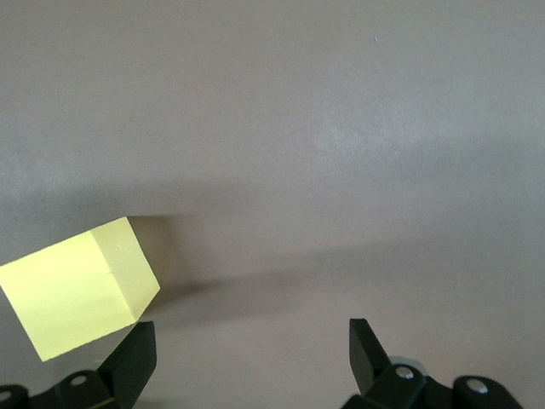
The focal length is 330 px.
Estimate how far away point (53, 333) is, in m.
0.20
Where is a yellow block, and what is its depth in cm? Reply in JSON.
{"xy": [88, 285], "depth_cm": 19.3}
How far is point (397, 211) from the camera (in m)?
0.27
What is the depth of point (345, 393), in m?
0.28
